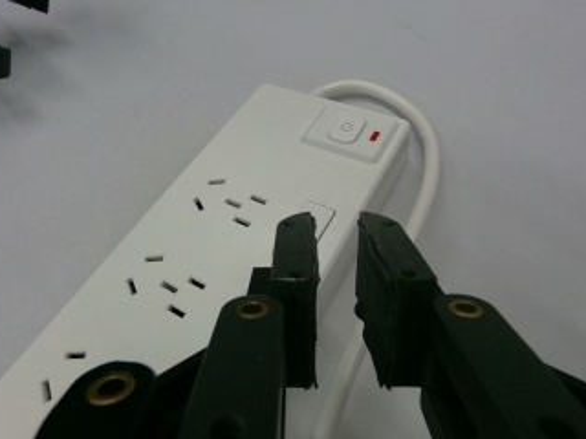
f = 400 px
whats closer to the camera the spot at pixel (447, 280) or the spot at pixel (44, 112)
The spot at pixel (447, 280) is closer.
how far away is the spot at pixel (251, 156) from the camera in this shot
I'd say 18.8 cm.
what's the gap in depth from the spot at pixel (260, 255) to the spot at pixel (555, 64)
Around 7.4 cm deeper.
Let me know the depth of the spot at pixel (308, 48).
The spot at pixel (308, 48) sits about 27.6 cm away.
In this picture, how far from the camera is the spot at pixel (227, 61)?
I'd say 28.2 cm.
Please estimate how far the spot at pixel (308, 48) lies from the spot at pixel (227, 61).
Around 5.8 cm.
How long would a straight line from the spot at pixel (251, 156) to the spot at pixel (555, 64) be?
They're about 19.0 cm apart.
